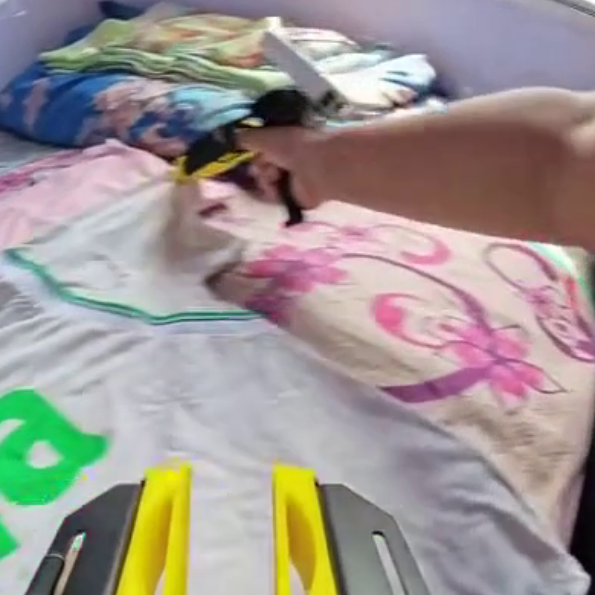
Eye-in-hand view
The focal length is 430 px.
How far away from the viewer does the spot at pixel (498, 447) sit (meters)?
0.354 m
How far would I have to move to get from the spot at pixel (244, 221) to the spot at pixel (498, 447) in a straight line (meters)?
0.497 m
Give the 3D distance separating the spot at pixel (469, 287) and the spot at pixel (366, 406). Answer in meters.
0.293 m
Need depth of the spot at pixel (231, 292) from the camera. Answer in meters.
0.517 m
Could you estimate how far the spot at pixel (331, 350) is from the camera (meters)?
0.436 m
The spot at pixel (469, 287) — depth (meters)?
0.578 m
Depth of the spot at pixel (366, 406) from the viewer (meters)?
0.368 m
